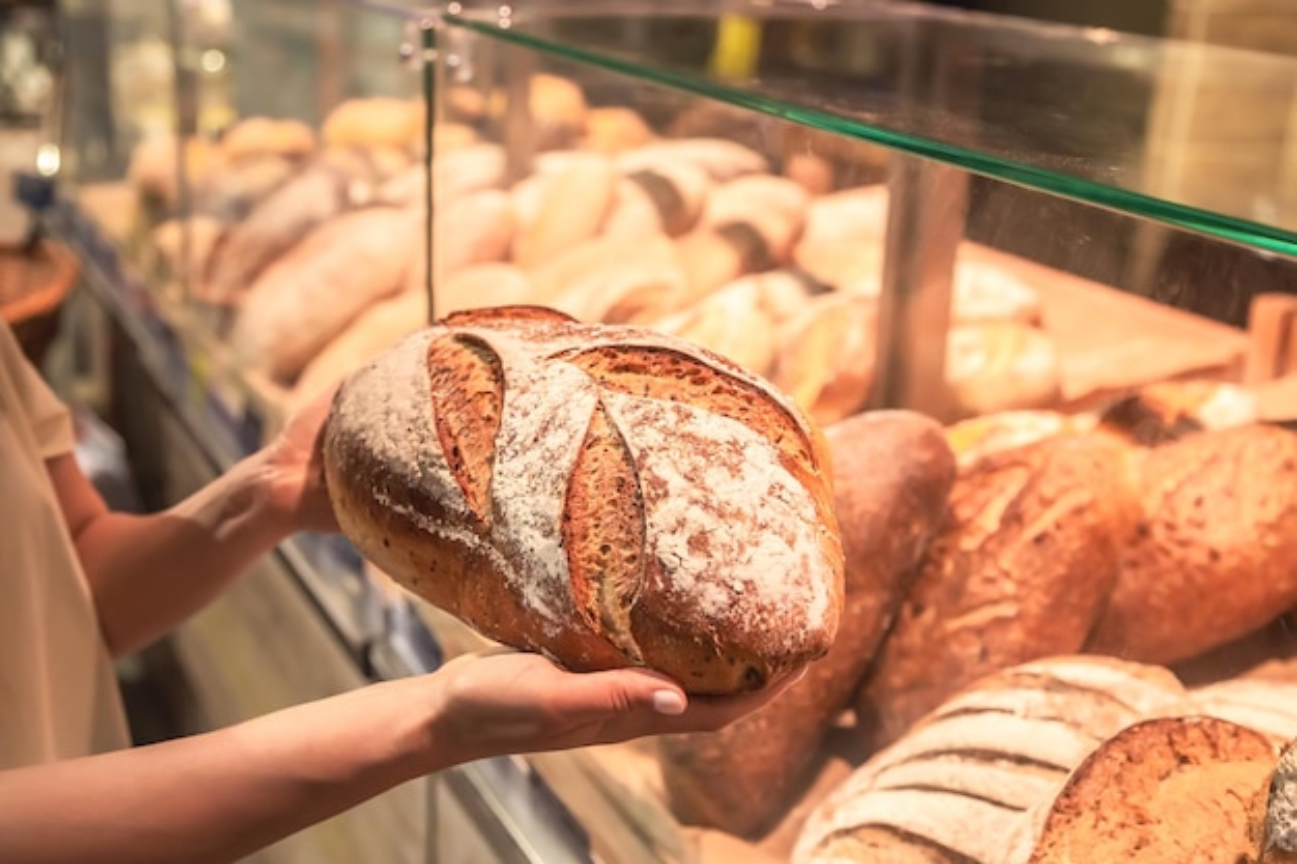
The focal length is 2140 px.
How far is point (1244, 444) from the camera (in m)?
1.128
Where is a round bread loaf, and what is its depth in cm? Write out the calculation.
Location: (593, 498)
Edges: (336, 407), (842, 585)
Apparent size = sqrt((842 - 336)**2 + (585 - 407)**2) = 536 px
Actual size ~ 25.0 cm
Distance from the camera = focal length * actual size / apparent size = 2140 * 25.0 / 536 = 99.8 cm
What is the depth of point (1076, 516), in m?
1.176
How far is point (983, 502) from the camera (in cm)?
122.2
